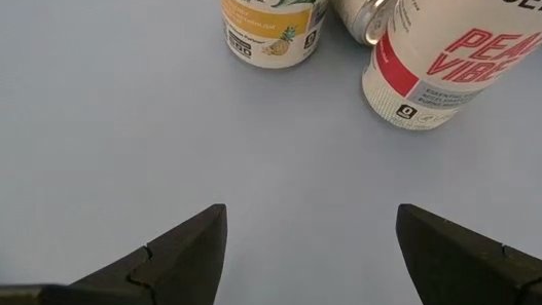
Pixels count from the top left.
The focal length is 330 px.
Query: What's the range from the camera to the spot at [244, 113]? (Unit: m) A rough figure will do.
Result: Depth: 0.19 meters.
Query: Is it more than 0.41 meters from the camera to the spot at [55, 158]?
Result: no
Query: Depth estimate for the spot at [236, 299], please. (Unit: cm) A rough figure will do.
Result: About 16 centimeters from the camera.
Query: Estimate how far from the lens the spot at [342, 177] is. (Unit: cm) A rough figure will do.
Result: It's about 18 centimeters away.
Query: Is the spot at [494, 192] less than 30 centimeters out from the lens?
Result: yes
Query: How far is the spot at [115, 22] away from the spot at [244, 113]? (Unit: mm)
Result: approx 101 millimeters
